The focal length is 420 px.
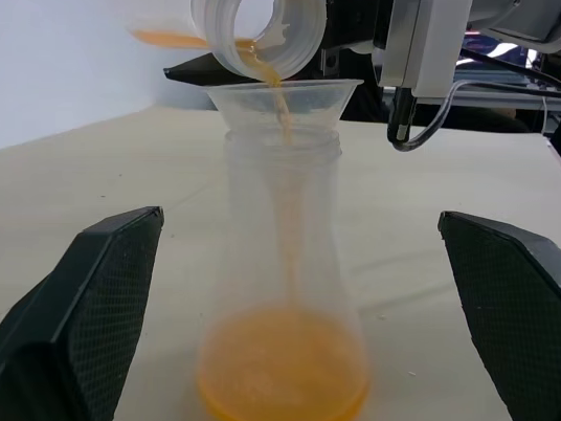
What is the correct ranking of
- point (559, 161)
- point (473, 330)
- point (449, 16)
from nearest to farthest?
point (473, 330), point (449, 16), point (559, 161)

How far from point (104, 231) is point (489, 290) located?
0.074 meters

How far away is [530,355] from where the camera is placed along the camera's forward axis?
69 mm

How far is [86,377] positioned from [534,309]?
0.237 feet

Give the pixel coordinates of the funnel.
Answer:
(284, 103)

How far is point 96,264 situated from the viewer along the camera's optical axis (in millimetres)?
66

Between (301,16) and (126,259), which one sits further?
(301,16)

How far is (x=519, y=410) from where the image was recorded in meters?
0.072

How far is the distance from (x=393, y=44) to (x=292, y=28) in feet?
0.132

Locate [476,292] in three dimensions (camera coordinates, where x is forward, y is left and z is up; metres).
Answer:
(0.086, -0.041, -0.017)

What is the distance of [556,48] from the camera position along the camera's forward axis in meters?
0.275

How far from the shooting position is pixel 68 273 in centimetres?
6.5

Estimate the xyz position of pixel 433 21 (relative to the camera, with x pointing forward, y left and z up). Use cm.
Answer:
(14.8, -5.6, 6.9)

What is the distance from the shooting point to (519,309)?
72 mm

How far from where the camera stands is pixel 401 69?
16.2 cm

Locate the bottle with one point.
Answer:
(284,260)

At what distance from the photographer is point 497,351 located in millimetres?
78

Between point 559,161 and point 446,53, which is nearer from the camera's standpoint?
point 446,53
